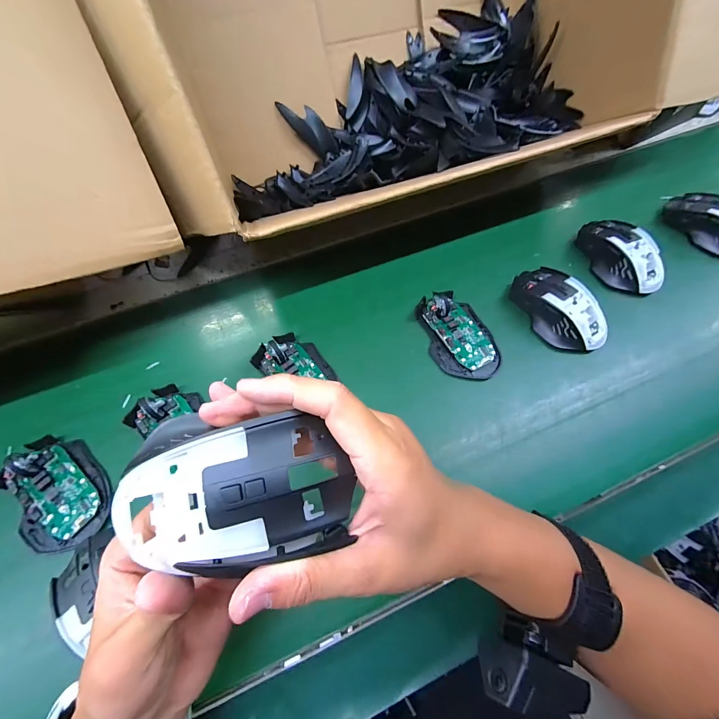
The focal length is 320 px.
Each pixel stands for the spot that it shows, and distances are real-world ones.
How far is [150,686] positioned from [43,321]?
42.7 centimetres

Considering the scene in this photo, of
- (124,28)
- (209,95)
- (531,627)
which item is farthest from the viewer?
(209,95)

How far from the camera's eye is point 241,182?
44.9 cm

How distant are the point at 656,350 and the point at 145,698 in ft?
1.685

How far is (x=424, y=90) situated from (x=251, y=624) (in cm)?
62.9

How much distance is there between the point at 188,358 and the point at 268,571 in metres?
0.403

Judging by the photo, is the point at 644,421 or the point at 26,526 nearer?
the point at 26,526

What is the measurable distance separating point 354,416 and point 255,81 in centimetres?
48.5

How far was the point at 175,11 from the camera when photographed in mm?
361

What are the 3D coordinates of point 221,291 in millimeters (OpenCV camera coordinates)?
(-203, -101, 473)

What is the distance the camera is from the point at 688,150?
54.4 cm

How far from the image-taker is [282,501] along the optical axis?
14.0 cm

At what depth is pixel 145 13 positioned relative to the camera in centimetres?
22.6

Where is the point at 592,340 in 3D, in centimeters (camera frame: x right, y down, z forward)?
(25.6, -2.1, 35.4)

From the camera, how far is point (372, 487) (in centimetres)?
14.3

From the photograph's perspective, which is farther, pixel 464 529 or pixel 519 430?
pixel 519 430

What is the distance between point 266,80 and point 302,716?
652mm

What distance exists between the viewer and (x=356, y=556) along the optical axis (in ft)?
0.488

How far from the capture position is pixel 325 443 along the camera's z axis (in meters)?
0.157

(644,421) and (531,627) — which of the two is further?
(644,421)

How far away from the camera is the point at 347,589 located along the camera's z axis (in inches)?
5.63

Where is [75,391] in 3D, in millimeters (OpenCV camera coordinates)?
(-310, 35, 351)

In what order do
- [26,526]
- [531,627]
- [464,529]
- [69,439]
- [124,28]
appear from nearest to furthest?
[464,529]
[531,627]
[124,28]
[26,526]
[69,439]
